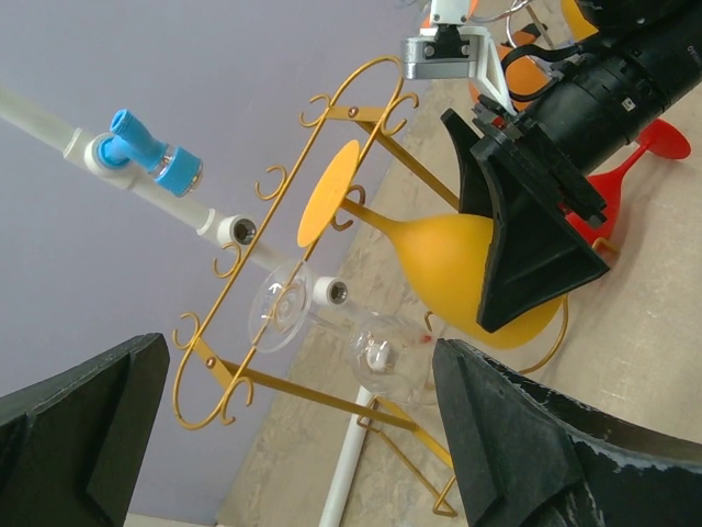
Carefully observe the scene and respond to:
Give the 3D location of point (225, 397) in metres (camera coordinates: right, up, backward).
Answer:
(-0.090, -0.096, -0.332)

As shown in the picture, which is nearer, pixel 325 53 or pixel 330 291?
pixel 330 291

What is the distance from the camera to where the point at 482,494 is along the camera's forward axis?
0.105 meters

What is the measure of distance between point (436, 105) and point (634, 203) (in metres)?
0.427

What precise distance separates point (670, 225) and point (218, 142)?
0.586 metres

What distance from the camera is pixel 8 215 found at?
571mm

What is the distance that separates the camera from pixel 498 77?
0.262 m

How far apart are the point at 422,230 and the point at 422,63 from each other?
0.331ft

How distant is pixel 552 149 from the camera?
0.262 meters

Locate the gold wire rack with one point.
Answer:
(290, 387)

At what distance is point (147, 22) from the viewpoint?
62.5 centimetres

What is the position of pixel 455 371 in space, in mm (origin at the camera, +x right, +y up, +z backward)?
(27, -28, -125)

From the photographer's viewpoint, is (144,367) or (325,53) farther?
(325,53)

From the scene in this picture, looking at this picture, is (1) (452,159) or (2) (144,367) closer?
(2) (144,367)

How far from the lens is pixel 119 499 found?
110 millimetres

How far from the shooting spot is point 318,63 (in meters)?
0.777

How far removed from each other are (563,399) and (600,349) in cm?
45.7

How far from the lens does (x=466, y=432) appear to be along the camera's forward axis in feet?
0.378
